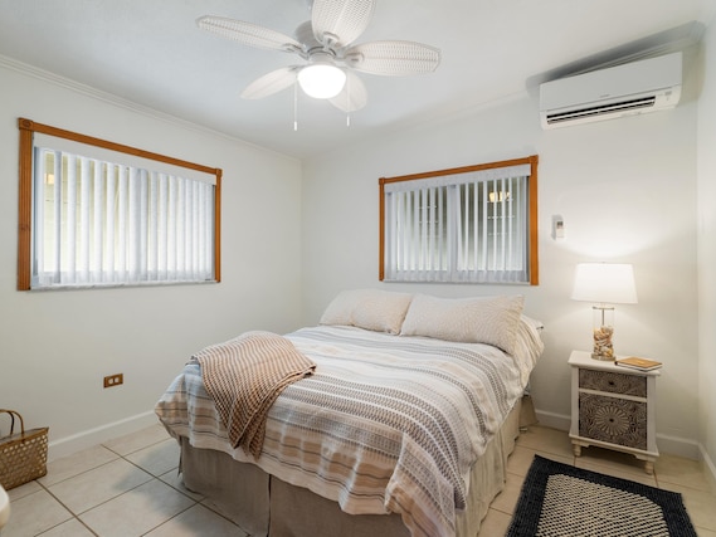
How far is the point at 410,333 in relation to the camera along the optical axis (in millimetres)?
2658

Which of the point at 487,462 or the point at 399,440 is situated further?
the point at 487,462

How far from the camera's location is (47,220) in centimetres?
237

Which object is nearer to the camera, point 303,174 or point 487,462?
point 487,462

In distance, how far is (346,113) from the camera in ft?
10.0

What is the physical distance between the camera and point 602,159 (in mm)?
2568

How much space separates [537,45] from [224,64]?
1.94 m

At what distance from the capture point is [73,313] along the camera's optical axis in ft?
8.07

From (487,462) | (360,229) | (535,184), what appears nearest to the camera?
(487,462)

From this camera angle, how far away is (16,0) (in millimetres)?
1713

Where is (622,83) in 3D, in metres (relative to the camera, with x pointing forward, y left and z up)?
(2.28, -1.67, 1.17)

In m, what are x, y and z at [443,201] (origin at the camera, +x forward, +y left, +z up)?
(3.29, -0.78, 0.61)

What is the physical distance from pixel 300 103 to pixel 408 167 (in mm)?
1186

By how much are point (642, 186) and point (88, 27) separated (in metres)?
3.46

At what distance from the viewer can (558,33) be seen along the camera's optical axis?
2073 millimetres

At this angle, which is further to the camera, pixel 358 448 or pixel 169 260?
pixel 169 260

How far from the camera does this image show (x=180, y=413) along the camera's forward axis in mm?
1877

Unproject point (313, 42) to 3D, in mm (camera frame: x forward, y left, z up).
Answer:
(1688, 206, 1060)

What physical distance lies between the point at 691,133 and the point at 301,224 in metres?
3.45

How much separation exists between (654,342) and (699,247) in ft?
2.18

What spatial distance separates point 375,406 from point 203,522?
112 cm

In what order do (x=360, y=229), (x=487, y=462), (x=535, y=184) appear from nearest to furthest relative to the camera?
(x=487, y=462), (x=535, y=184), (x=360, y=229)

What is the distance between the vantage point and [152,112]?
2896 millimetres
